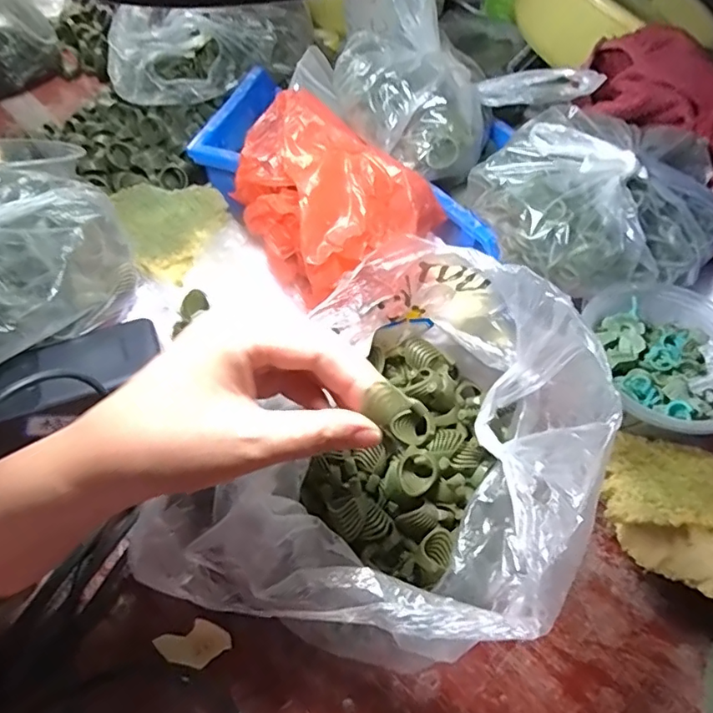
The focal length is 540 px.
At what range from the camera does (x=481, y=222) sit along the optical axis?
1.318ft

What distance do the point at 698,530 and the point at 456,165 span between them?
0.935 feet

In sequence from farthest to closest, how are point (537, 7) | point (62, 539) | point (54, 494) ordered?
point (537, 7), point (62, 539), point (54, 494)

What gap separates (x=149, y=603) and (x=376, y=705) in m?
0.140

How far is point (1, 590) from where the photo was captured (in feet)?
0.771

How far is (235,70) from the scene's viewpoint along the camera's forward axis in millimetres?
556

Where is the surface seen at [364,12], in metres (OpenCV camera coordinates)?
(0.008, -0.354, 0.562)

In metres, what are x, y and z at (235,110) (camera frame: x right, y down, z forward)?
(-0.106, -0.216, 0.480)

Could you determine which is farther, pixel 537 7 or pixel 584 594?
pixel 537 7

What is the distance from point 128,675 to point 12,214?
286mm

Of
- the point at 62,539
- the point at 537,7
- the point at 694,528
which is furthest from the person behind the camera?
the point at 537,7

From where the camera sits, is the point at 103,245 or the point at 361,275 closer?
the point at 361,275

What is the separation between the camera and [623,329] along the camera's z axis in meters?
0.370

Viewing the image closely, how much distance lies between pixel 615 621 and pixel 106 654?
29.0 centimetres

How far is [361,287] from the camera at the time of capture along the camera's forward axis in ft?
1.067

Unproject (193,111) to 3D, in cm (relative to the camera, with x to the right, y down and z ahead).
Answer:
(-16.8, -25.3, 56.4)

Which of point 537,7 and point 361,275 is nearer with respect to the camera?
point 361,275

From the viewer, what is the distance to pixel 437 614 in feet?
0.799

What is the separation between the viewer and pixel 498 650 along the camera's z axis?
1.006ft

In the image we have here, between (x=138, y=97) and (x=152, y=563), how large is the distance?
467 millimetres

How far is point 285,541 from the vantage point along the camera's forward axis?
0.918 feet

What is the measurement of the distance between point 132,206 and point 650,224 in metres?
0.403

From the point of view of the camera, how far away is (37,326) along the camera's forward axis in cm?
33.9
